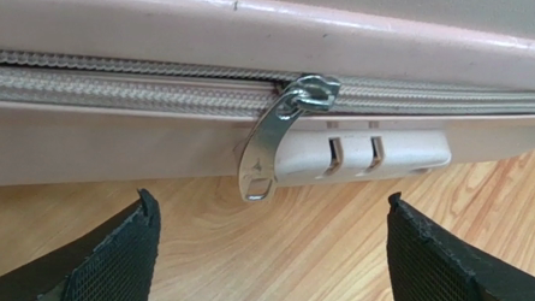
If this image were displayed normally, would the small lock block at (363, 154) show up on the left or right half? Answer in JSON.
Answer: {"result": "right"}
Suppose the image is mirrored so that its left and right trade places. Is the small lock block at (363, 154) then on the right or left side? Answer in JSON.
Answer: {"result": "left"}
